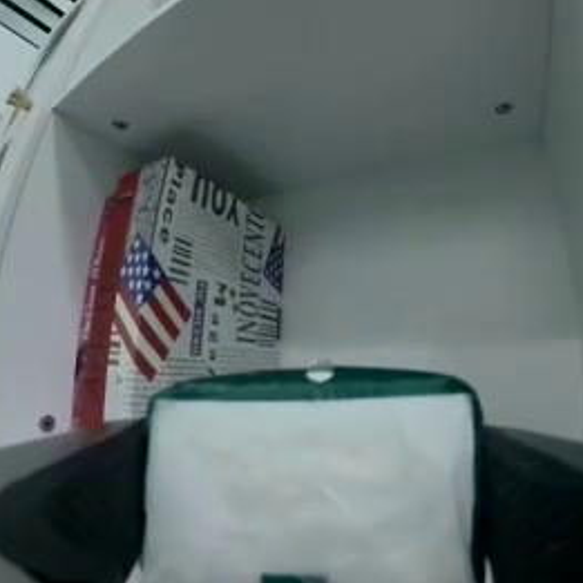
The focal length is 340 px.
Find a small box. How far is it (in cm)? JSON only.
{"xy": [186, 266], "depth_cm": 25.6}
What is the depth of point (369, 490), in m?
0.064
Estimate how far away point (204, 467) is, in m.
0.069
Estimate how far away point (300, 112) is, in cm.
27.3
